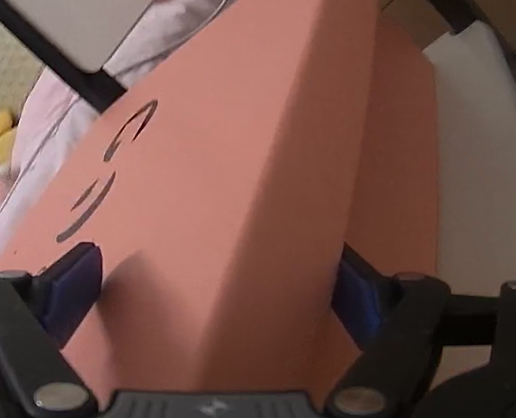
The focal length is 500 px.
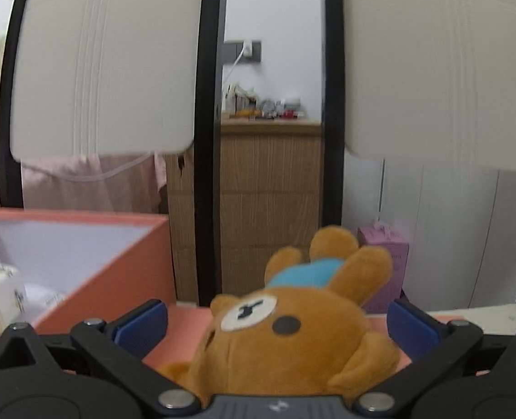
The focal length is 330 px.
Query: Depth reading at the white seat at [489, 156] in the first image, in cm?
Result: 25.3 cm.
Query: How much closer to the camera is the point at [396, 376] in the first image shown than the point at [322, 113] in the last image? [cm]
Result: 28.6 cm.
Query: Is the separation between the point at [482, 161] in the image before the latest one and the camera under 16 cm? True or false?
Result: False.
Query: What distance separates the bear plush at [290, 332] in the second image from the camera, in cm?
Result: 15.3 cm.
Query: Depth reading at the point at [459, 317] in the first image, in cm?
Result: 8.9 cm.
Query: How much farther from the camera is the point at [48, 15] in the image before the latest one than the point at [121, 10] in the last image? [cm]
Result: 9.5 cm.
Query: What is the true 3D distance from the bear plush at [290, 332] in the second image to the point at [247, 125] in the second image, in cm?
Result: 68.1 cm.
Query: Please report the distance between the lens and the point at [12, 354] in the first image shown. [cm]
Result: 6.7 cm.
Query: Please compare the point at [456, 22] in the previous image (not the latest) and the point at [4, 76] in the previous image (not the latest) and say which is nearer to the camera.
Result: The point at [456, 22] in the previous image (not the latest).
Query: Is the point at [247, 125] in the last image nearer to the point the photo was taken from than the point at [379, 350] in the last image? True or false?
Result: False.
